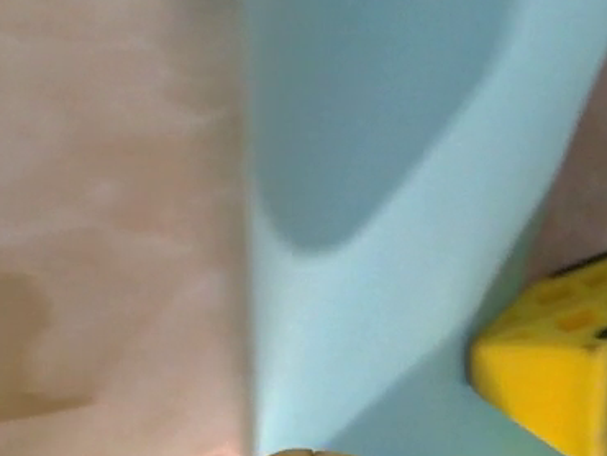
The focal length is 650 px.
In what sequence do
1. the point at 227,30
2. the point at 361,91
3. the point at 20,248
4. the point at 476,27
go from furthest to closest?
1. the point at 476,27
2. the point at 361,91
3. the point at 227,30
4. the point at 20,248

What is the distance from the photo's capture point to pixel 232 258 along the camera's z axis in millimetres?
125

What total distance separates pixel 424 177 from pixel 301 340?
0.05 metres

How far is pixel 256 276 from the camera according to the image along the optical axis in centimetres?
12.8

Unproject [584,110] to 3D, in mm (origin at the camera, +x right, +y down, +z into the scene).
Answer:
(93, -39, 212)

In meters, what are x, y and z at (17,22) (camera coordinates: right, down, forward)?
(-0.044, -0.031, 0.099)

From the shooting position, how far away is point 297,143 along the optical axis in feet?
0.44

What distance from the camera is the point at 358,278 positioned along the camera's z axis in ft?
0.48

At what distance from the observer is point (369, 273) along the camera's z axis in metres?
0.15

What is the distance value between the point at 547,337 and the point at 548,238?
0.05 meters

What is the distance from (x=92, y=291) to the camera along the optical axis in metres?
0.11

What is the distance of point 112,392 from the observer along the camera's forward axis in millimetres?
109

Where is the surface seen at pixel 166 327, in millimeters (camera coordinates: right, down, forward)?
(-25, 18, 116)

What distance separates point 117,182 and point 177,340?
0.100 feet

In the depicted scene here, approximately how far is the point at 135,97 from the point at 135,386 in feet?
0.16

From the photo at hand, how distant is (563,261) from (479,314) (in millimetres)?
47

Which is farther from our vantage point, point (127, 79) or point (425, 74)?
point (425, 74)

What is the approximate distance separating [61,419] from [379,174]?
0.278ft

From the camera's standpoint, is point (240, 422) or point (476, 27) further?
point (476, 27)

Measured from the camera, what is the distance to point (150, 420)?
0.11m

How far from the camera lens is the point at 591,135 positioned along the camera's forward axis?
0.21m

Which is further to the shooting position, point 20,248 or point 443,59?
point 443,59

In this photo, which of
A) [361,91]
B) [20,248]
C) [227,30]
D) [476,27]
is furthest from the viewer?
[476,27]
